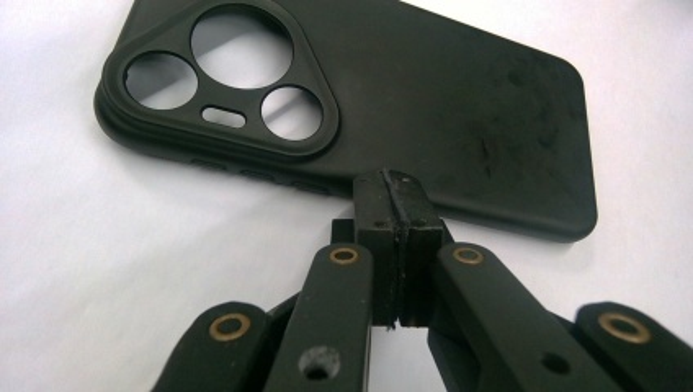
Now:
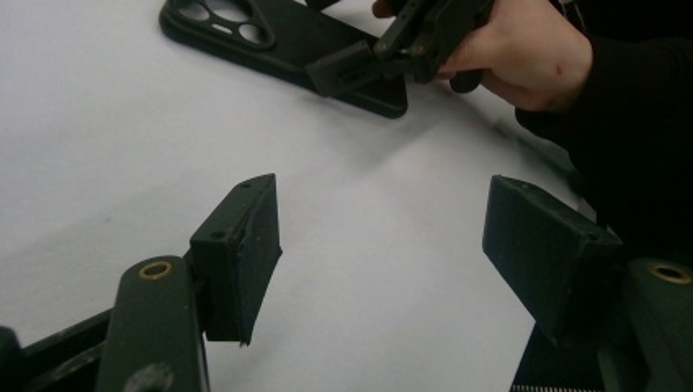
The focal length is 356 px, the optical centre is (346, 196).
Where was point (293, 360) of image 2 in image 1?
out of view
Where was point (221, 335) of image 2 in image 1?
on the gripper
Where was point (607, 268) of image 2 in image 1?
on the gripper
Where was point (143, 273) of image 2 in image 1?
on the gripper
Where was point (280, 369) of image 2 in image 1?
out of view
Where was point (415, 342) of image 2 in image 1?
out of view
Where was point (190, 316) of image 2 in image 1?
on the gripper
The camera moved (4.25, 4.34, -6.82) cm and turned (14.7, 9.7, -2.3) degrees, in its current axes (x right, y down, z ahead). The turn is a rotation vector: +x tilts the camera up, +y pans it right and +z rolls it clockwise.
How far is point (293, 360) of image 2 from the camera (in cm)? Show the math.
Match in image 1: out of view, so can't triangulate
Depth by eye: about 14.9 cm
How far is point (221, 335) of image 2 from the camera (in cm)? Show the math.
Match in image 1: it moves with the camera, so can't triangulate
Depth by eye: about 7.5 cm
